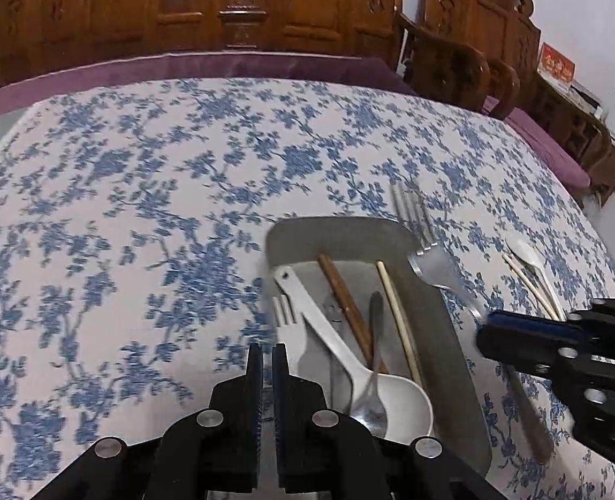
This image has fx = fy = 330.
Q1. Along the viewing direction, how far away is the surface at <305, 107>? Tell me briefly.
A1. Roughly 48.6 centimeters.

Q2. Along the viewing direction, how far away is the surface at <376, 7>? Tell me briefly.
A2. Roughly 98.6 centimeters.

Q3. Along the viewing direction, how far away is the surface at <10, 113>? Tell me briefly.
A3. Roughly 40.6 centimeters.

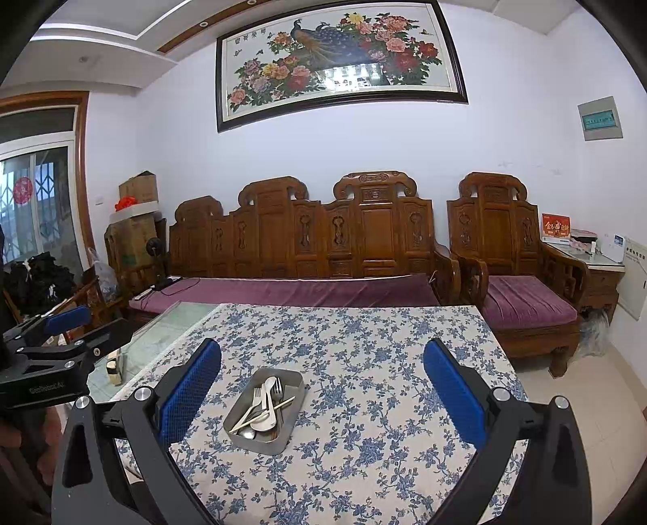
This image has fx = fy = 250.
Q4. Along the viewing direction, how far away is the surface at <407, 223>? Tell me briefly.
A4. Roughly 144.1 centimeters.

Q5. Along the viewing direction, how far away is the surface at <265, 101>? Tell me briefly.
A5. Roughly 144.3 centimeters.

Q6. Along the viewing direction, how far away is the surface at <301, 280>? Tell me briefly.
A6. Roughly 158.8 centimeters.

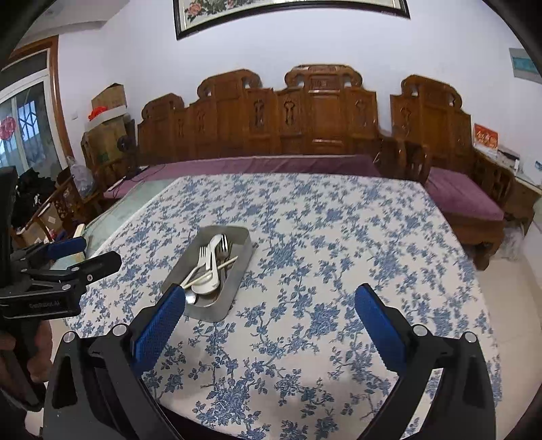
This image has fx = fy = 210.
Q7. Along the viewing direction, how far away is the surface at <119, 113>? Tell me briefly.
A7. Roughly 142.3 centimeters.

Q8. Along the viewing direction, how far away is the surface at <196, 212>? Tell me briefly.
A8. Roughly 63.7 centimeters.

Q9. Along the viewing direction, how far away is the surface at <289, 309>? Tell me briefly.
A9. Roughly 33.7 centimeters.

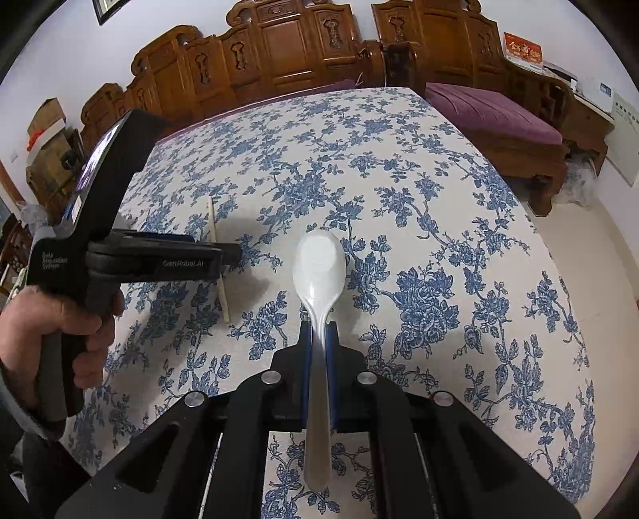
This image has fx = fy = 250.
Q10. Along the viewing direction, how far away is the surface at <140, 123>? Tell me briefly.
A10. Roughly 9.3 centimeters.

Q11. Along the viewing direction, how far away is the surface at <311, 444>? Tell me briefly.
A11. Roughly 7.3 centimeters.

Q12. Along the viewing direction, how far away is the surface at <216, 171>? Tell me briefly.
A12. Roughly 34.6 centimeters.

